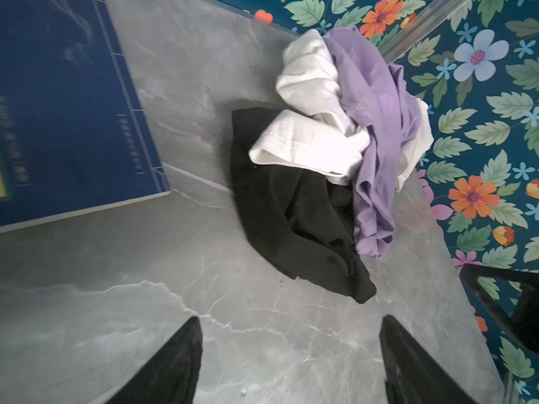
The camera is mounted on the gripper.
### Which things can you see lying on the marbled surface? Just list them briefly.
A blue book and black, white and purple cloths

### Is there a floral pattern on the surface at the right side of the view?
Yes, there is.

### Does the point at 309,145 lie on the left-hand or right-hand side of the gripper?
right

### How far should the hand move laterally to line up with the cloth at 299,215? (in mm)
right: 7

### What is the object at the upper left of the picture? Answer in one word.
Book

